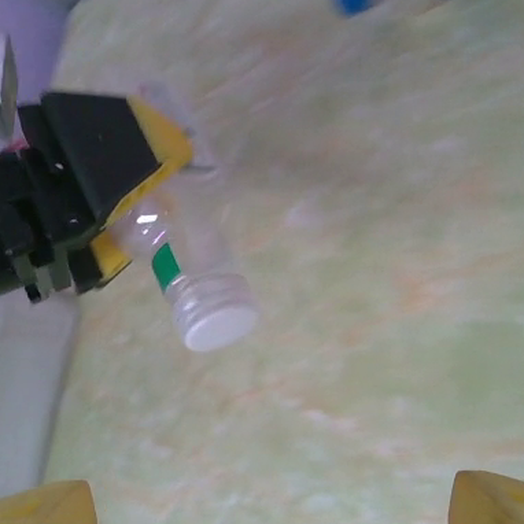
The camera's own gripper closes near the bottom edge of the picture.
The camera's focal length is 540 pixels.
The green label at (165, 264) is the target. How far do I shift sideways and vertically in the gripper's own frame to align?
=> Left: 50 mm and down: 26 mm.
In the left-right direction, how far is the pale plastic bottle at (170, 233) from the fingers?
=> Left: 48 mm.
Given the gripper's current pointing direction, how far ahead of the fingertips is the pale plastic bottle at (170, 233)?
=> About 190 mm.
